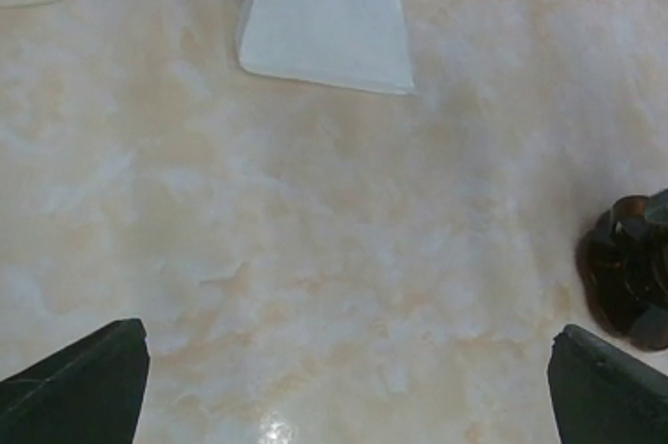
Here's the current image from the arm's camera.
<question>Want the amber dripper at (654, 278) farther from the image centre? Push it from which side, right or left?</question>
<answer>left</answer>
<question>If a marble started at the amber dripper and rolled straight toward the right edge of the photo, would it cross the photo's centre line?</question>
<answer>no</answer>
